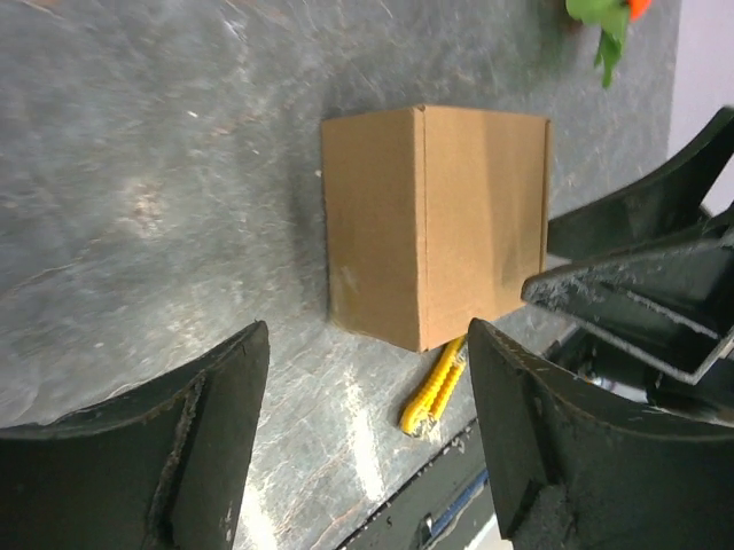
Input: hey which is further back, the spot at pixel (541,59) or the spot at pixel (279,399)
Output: The spot at pixel (541,59).
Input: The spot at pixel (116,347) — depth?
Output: 165mm.
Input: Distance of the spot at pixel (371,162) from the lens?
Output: 190mm.
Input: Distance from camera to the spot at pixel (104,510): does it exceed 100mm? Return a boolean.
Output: False
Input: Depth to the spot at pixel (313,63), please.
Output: 202mm.
